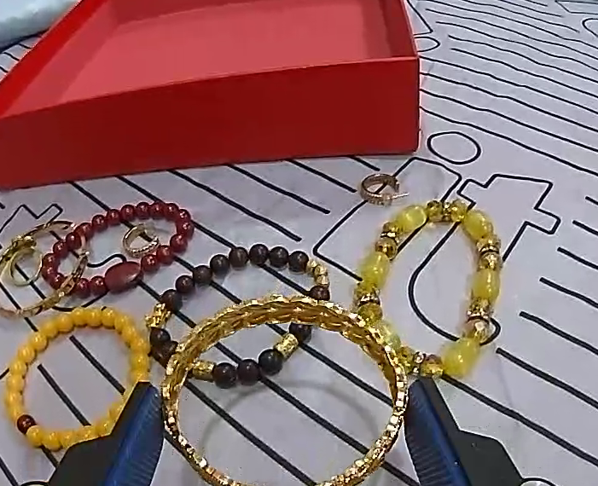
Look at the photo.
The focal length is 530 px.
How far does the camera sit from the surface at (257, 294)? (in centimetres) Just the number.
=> 20.2
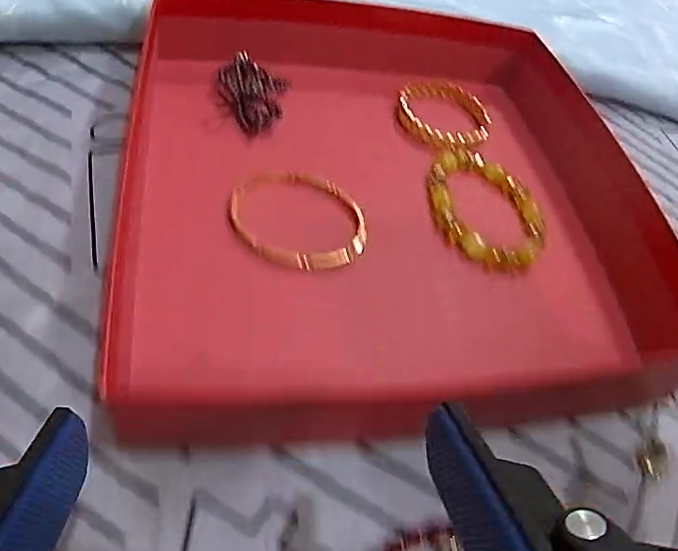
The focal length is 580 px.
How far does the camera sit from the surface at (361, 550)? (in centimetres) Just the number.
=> 17.9
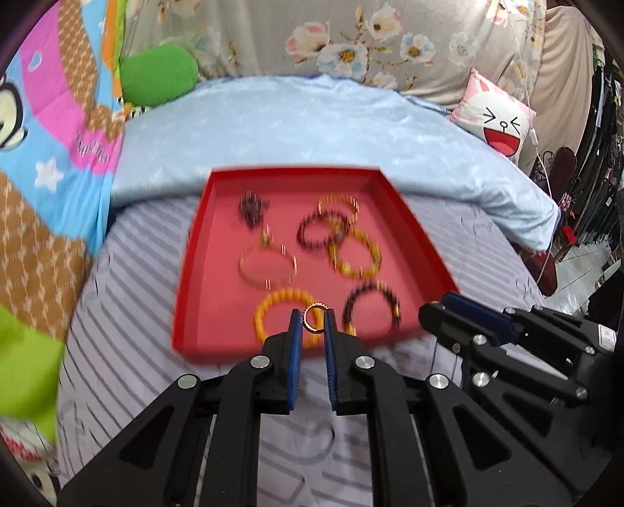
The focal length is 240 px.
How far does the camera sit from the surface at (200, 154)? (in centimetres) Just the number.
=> 33.2
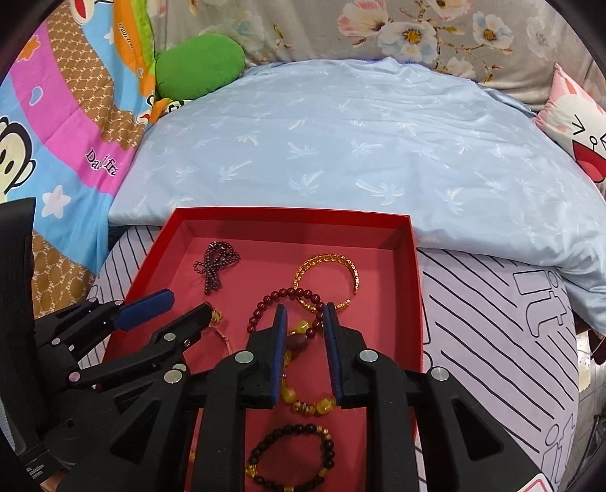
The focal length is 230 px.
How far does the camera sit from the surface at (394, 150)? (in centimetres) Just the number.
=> 26.7
